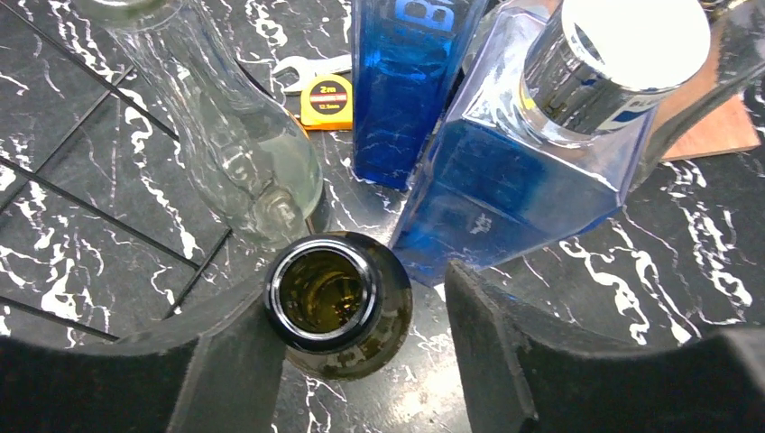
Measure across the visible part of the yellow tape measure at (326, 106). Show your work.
Physical size: about 5.8 cm
Edges: (326, 75), (326, 130)
Size in the image = 130 - 75 = 55 px
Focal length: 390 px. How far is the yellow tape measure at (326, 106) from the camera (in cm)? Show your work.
Depth = focal length * physical size / size in the image = 390 * 5.8 / 55 = 41.1 cm
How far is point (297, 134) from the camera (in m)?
0.225
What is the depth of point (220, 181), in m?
0.204
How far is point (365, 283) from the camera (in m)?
0.092
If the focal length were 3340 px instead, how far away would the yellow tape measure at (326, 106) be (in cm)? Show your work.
Depth = focal length * physical size / size in the image = 3340 * 5.8 / 55 = 352.2 cm
